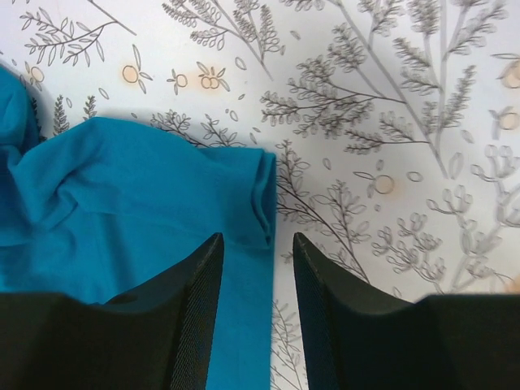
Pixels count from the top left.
**How far away along the pointing direction is the blue cloth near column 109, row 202 from the gripper fingertips? (in centimeters) No need to be exact.**
3

**If you want to line up with the blue cloth, is it a left or a right move?**
left

